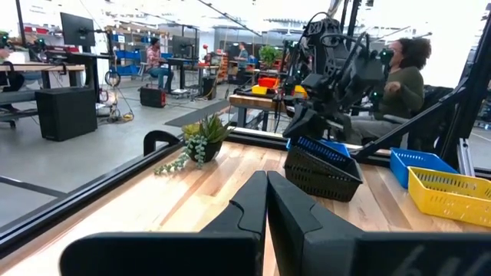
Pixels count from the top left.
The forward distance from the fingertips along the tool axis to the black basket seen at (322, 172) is 13.3 inches.
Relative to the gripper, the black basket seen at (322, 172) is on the right.
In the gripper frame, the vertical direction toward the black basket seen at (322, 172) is down.
